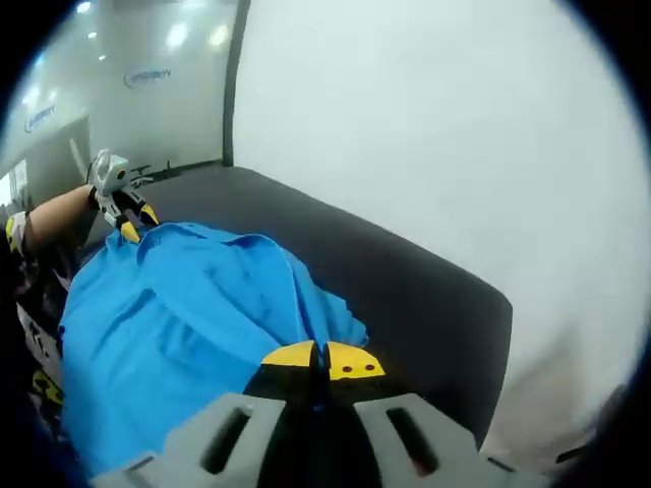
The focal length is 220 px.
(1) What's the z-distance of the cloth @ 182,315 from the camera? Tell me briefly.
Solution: I'd say 197 mm.
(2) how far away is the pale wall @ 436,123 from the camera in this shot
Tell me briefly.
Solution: I'd estimate 336 mm.
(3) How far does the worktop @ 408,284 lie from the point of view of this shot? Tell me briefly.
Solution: The depth is 329 mm.
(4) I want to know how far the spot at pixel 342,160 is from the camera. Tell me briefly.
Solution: It's about 545 mm away.
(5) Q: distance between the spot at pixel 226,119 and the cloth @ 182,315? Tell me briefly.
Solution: Just about 1061 mm.
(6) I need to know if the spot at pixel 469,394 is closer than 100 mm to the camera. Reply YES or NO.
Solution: NO
